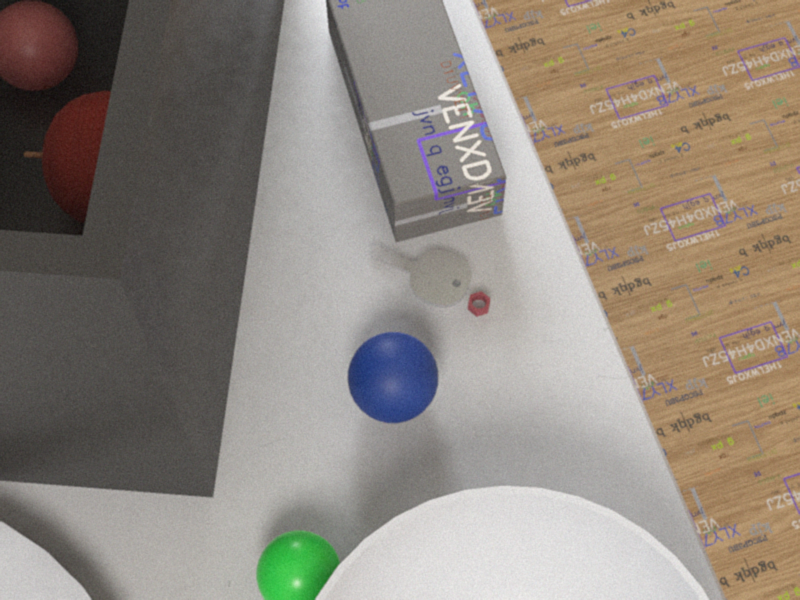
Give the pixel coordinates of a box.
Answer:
(417, 114)

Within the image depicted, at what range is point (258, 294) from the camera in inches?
26.74

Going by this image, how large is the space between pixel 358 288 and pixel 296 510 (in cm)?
10.9

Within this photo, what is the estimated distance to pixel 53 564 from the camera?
0.602m

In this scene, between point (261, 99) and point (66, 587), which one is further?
point (261, 99)

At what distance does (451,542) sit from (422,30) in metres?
0.247

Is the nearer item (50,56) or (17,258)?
(17,258)

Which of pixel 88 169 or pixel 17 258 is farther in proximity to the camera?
pixel 88 169

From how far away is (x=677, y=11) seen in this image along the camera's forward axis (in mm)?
1665

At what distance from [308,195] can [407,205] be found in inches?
2.49

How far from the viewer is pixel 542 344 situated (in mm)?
667

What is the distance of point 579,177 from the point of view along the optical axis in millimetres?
1576

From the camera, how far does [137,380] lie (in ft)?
1.690

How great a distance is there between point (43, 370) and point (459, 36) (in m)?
0.314

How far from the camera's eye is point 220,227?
0.607m

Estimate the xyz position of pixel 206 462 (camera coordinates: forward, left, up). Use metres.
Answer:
(0.615, 0.081, -0.068)

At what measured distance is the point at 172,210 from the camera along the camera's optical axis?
508 millimetres

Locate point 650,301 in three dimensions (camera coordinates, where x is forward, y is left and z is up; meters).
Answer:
(1.514, -0.258, -0.002)

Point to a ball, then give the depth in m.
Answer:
(36,45), 0.689 m
